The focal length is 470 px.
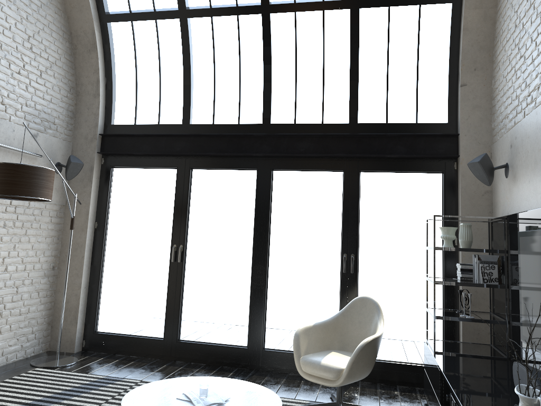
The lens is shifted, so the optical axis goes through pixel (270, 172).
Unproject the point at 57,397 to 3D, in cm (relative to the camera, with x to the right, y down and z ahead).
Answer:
(-181, 191, 398)

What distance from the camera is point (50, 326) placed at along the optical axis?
557 cm

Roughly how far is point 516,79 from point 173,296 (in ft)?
13.9

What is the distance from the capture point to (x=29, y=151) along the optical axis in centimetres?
511

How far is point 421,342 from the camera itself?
7.11 meters

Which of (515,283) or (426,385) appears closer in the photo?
(515,283)

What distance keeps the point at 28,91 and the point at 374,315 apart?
14.1 ft

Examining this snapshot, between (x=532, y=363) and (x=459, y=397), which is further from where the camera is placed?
(x=532, y=363)

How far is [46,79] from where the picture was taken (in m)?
5.41

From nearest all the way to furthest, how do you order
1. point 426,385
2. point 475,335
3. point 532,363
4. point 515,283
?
point 532,363 → point 515,283 → point 426,385 → point 475,335

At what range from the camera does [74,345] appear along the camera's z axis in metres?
5.49

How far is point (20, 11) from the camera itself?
4999 millimetres

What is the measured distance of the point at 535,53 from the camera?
3590 millimetres

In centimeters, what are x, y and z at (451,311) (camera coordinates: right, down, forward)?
(167, 128, 431)

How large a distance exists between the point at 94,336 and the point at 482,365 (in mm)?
4258

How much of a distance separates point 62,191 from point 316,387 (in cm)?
372

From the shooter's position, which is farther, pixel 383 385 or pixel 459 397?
pixel 383 385

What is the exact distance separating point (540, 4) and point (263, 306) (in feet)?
12.7

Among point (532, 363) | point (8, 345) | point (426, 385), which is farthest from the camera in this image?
point (8, 345)

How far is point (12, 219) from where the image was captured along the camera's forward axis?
16.2 ft

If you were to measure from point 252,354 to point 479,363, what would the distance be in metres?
2.46

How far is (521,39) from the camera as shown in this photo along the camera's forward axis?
3.96 m

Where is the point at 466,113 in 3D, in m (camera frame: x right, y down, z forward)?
(2.08, -0.62, 4.96)
